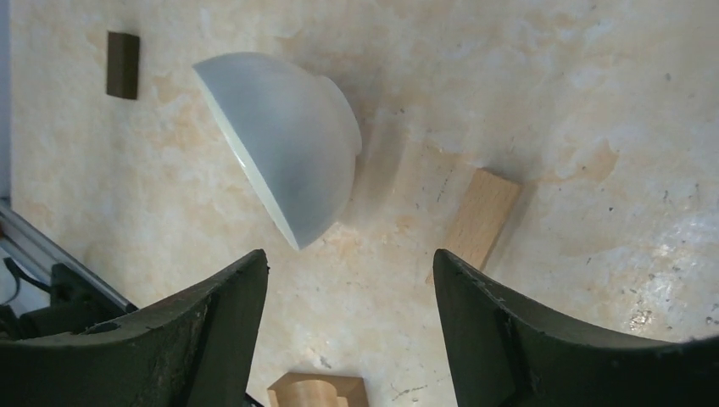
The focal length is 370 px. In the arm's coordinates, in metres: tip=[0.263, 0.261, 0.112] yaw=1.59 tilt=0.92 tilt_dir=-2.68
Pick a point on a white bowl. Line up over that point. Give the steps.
White bowl: at (281, 109)
Going straight down, the gripper lands at: (426, 229)
Gap right in the image: about -0.040 m
Gap up in the image: about 0.064 m
Image right, in the arm's axes = (cos(yaw), sin(yaw)) = (cos(1.59), sin(1.59)) = (-0.019, 1.000)
Image up, in the arm's axes = (-sin(yaw), cos(yaw)) = (-1.000, -0.019)
Move = gap right * image right + gap up * image up = -0.040 * (-0.019, 1.000) + 0.064 * (-1.000, -0.019) = (-0.063, -0.041) m
Target = tip + move = (0.263, 0.261) + (-0.063, -0.041) = (0.200, 0.220) m
Distance to move = sqrt((-0.063)^2 + (-0.041)^2) = 0.075 m
Lined up already (within 0.02 m)? 0.075 >= 0.02, so no
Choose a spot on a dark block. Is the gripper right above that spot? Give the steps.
Dark block: at (123, 42)
Going straight down, the gripper lands at: (426, 229)
Gap right in the image: about -0.288 m
Gap up in the image: about 0.159 m
Image right, in the arm's axes = (cos(yaw), sin(yaw)) = (cos(1.59), sin(1.59)) = (-0.019, 1.000)
Image up, in the arm's axes = (-sin(yaw), cos(yaw)) = (-1.000, -0.019)
Move = gap right * image right + gap up * image up = -0.288 * (-0.019, 1.000) + 0.159 * (-1.000, -0.019) = (-0.154, -0.291) m
Target = tip + move = (0.263, 0.261) + (-0.154, -0.291) = (0.109, -0.030) m
Distance to move = sqrt((-0.154)^2 + (-0.291)^2) = 0.329 m
Lined up (within 0.02 m)? 0.329 >= 0.02, so no
